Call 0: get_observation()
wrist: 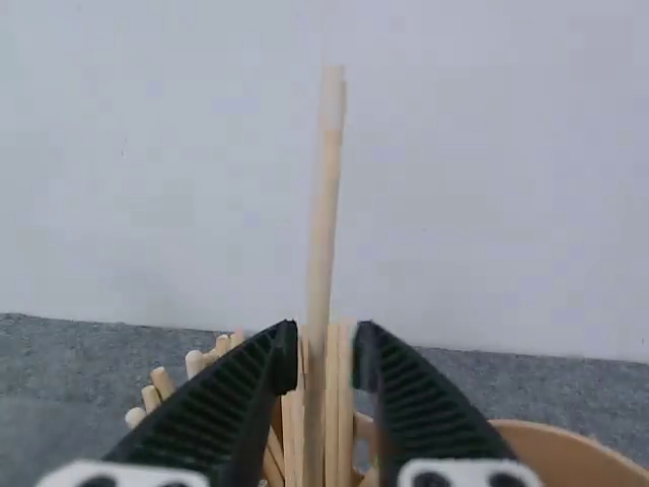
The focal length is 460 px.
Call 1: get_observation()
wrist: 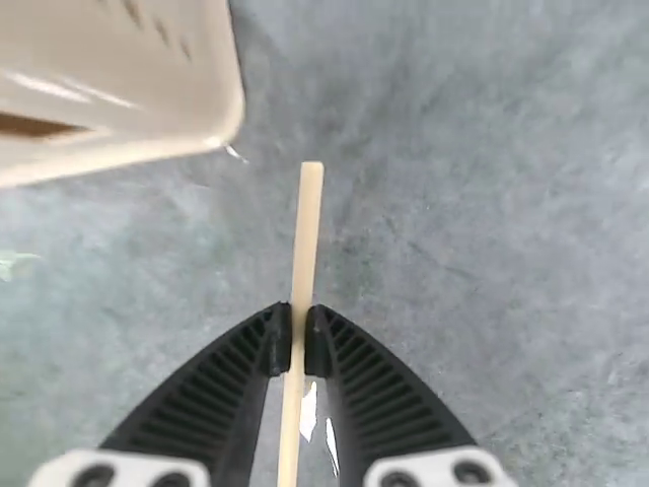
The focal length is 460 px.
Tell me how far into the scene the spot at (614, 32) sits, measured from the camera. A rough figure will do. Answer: 18 cm
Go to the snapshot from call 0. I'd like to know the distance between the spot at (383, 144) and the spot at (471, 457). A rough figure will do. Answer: 32 cm
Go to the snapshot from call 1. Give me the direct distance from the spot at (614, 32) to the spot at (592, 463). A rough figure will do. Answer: 18 cm
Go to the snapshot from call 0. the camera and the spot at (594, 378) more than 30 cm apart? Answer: yes
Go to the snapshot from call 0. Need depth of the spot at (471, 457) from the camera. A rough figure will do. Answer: 8 cm
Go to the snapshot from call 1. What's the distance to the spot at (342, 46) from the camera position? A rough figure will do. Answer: 19 cm
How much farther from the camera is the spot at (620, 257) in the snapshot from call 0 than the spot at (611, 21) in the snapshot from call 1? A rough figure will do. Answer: 24 cm
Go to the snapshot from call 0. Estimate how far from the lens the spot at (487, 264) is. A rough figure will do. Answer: 42 cm
